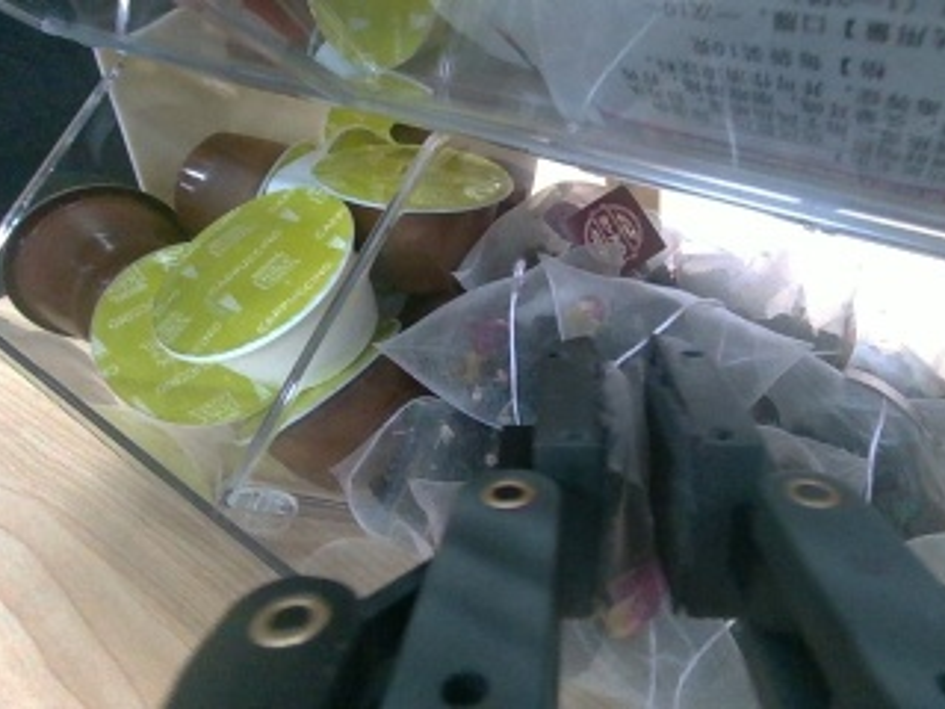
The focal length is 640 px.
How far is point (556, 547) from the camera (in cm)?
6.2
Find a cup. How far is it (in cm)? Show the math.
Pixel: (98, 225)
Endpoints: (20, 310), (141, 193)
Size in pixels = √((141 - 20)² + (310 - 193)²) = 168 px
True size ≈ 4.8 cm
Depth = focal length × true size / size in pixels = 640 × 4.8 / 168 = 18.3 cm
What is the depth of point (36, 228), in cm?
18.5
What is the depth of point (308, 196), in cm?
16.3
